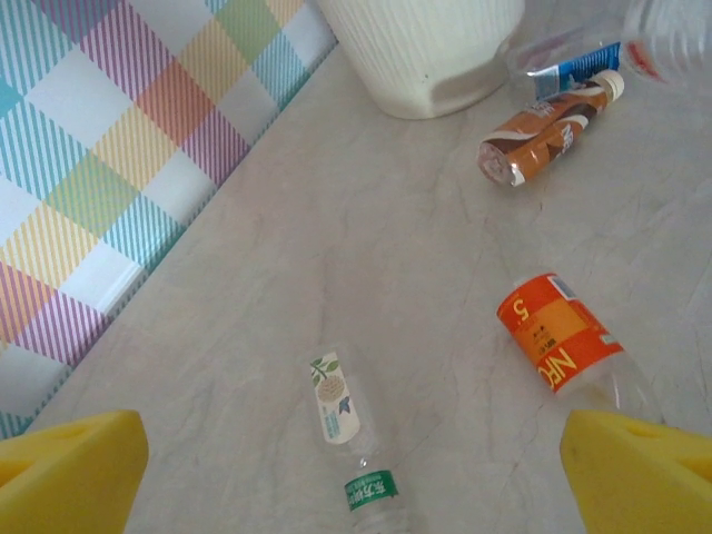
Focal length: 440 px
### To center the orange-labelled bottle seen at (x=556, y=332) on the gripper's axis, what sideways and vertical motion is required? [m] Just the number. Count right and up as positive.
+0.148, -0.105

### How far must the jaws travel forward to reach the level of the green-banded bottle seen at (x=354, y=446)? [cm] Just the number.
17.4

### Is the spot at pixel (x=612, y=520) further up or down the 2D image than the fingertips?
down

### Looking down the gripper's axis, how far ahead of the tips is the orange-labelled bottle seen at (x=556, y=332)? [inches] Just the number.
7.5

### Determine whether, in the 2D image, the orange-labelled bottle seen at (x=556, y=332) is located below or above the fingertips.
above

